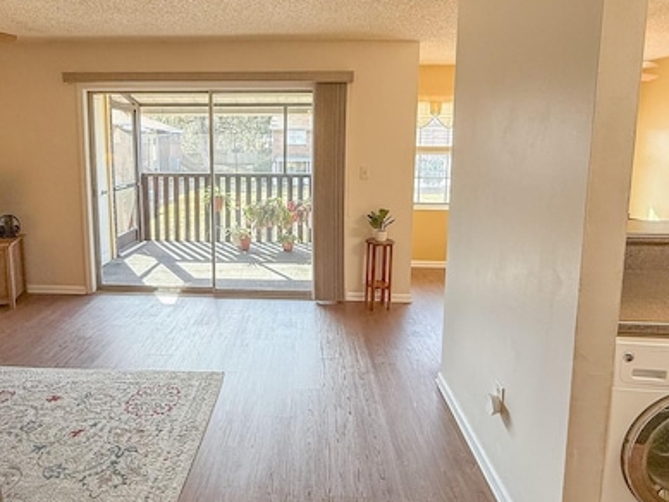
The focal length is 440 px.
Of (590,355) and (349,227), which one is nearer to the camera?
(590,355)

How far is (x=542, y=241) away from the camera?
165 cm

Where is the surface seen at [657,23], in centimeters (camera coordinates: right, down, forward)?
(232, -168, 329)

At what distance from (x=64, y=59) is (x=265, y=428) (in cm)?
369

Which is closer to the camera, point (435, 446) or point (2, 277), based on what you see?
point (435, 446)

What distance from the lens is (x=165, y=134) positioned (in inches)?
181

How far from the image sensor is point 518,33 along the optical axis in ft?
5.82

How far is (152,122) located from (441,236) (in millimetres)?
3612

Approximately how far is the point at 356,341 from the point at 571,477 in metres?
2.02

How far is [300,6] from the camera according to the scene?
2.79 meters

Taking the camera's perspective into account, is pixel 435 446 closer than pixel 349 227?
Yes

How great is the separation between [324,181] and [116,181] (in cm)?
244

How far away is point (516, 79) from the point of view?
5.93 ft

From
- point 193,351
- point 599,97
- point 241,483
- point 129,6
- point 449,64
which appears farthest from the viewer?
point 449,64

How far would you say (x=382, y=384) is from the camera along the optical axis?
2.94 metres

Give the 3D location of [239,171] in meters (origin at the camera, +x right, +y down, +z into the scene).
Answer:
(-1.02, -0.86, 4.50)

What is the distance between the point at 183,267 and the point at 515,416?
12.7 feet

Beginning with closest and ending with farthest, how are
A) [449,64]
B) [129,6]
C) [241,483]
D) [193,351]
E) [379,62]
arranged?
[241,483] → [129,6] → [193,351] → [379,62] → [449,64]

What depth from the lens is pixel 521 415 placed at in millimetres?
1880

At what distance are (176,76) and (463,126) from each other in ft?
8.73

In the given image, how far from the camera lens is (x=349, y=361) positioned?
319cm

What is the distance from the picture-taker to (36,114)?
3.81m

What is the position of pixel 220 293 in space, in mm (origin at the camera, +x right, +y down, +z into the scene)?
(-1155, 391, 4382)
